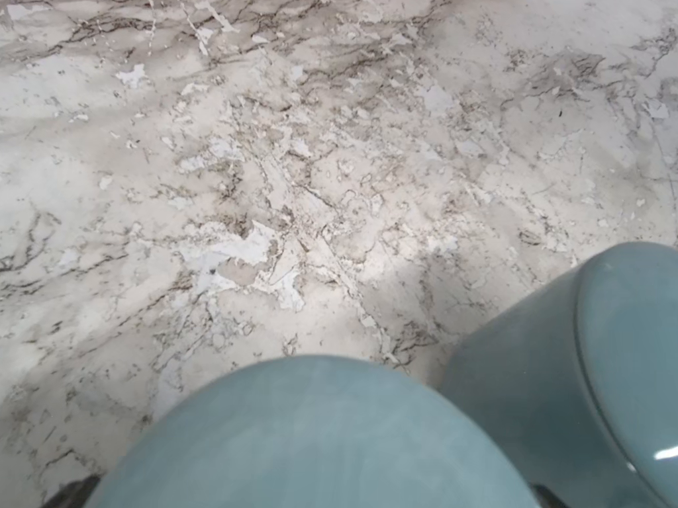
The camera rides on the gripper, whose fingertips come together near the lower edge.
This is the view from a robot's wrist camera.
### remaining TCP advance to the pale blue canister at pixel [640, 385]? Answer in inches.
0.6 in

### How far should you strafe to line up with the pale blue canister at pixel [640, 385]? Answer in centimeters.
Right: 7.9 cm

